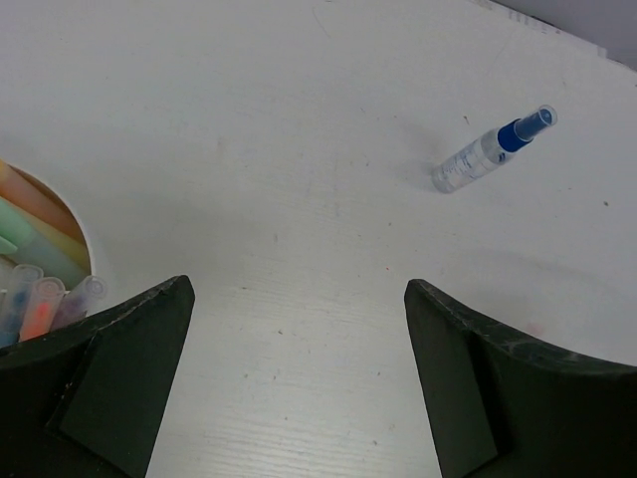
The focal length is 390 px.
The approach-axis offset between the TCP and the blue-capped bottle at 488,151 is 19 cm.
The z-distance from the camera to the white dish at 88,254 is 21 cm.
